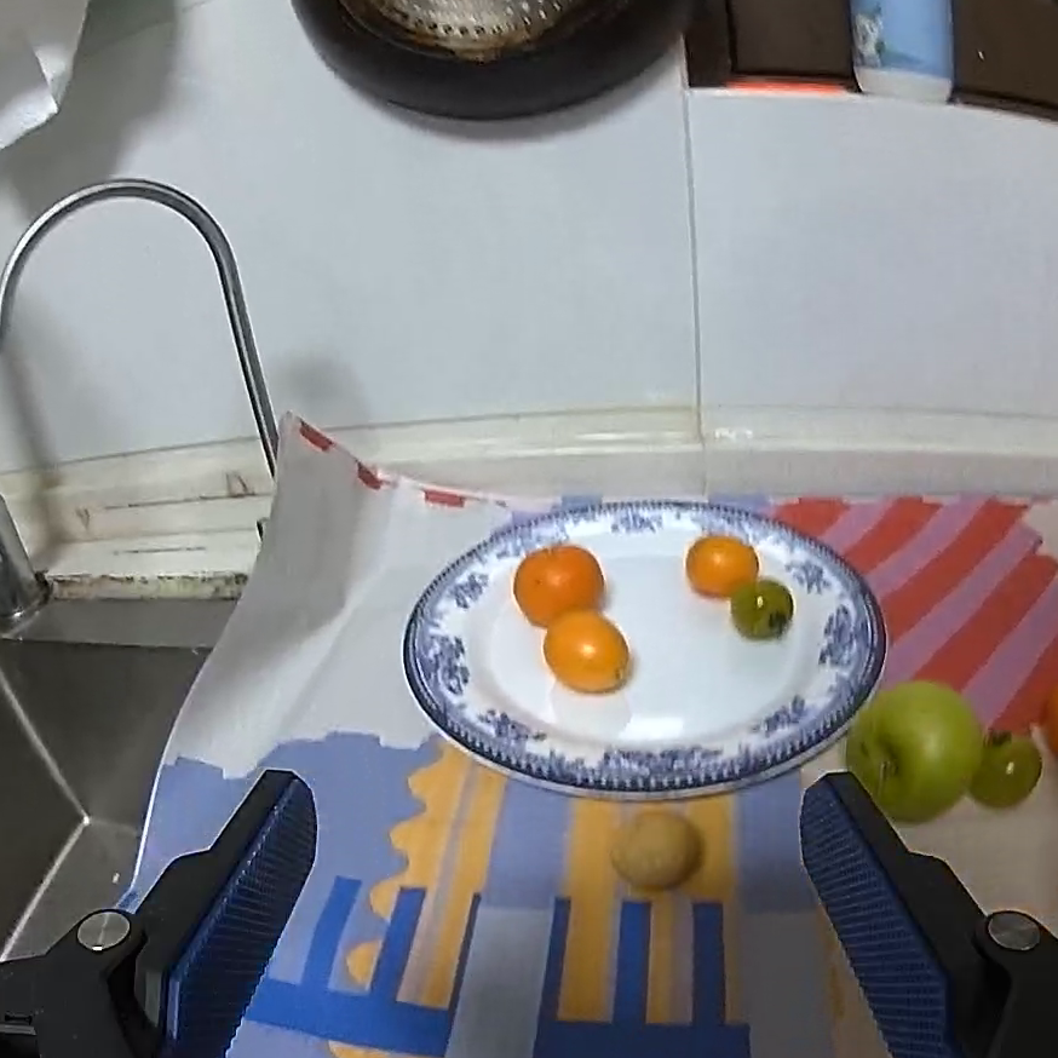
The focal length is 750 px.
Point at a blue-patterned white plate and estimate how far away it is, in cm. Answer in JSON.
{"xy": [711, 709], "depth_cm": 29.6}
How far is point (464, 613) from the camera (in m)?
0.360
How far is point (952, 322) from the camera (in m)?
0.368
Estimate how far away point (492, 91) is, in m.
0.312
